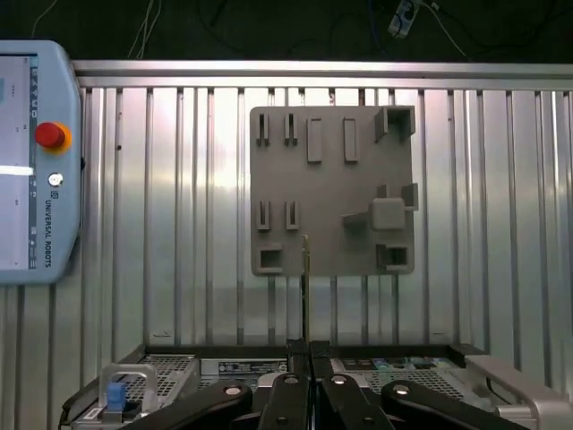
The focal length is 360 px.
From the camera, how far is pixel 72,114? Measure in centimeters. about 42.4 centimeters
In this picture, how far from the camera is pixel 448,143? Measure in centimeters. about 46.9 centimeters
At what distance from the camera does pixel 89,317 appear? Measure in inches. about 17.5 inches
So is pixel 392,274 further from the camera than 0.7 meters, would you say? no
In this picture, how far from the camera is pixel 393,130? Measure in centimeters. about 45.9 centimeters
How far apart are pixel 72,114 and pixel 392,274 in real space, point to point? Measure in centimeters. about 44.3 centimeters
